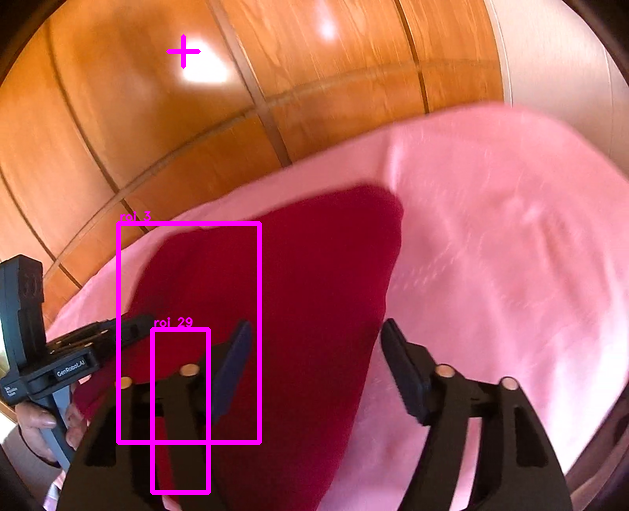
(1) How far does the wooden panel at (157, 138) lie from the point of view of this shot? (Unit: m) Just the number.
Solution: 0.390
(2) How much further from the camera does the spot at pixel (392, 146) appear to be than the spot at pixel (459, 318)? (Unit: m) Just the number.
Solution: 0.208
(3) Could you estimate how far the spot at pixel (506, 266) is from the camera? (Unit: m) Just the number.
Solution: 0.160
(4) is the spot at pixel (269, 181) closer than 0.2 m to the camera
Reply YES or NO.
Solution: NO.
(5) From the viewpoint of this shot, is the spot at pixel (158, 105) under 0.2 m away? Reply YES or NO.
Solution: NO.
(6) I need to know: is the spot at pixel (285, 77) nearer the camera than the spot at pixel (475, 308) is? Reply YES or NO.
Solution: NO.
